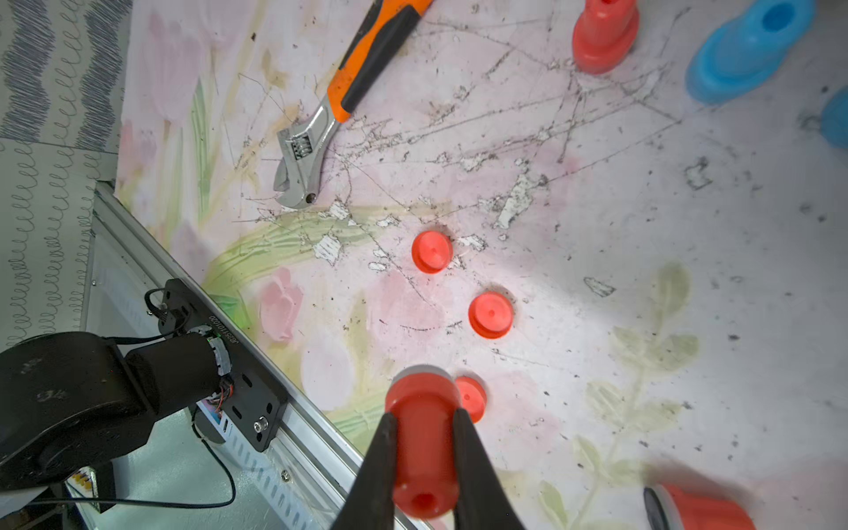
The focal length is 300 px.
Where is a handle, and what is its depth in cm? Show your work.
Pixel: (393, 17)
Edge pixels: (353, 38), (388, 62)
Span in the image = √((388 - 353)² + (62 - 38)²) = 42 px
Actual span ≈ 2.7 cm
Depth = focal length × actual span / span in the image = 300 × 2.7 / 42 = 19.3 cm
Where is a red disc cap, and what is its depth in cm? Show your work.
Pixel: (431, 245)
Edge pixels: (432, 231), (432, 273)
Span in the image = 273 - 231 = 42 px
Actual span ≈ 2.6 cm
Depth = focal length × actual span / span in the image = 300 × 2.6 / 42 = 18.6 cm
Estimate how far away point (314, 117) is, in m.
0.217
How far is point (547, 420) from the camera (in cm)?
17.6
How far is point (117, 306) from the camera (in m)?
0.409
